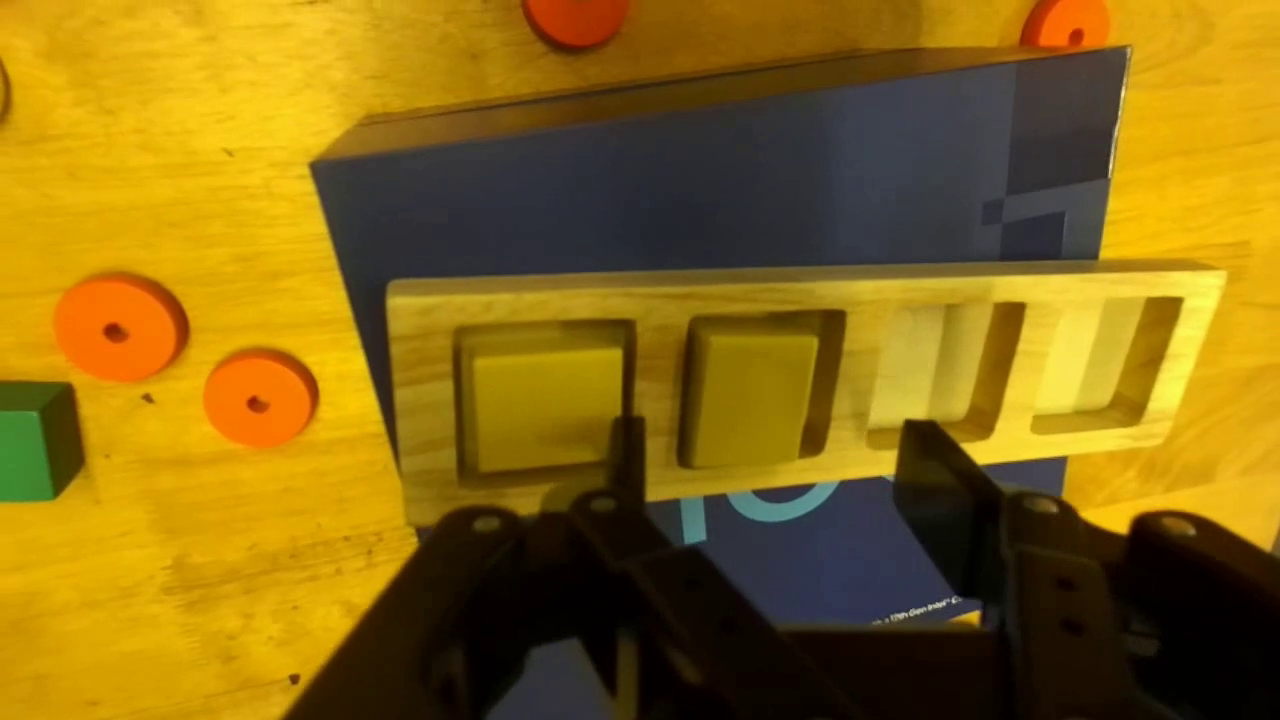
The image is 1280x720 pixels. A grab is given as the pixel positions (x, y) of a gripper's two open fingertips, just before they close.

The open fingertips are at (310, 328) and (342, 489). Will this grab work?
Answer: No

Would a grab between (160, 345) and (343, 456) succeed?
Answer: No

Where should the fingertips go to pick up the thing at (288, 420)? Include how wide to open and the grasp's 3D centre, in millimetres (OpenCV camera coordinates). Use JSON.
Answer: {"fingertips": [[212, 309], [305, 471]], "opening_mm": 71, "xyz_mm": [-142, 11, 273]}

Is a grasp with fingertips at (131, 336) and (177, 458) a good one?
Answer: No

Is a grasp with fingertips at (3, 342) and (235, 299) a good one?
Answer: Yes

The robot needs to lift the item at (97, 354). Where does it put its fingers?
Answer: [[89, 253], [161, 387]]

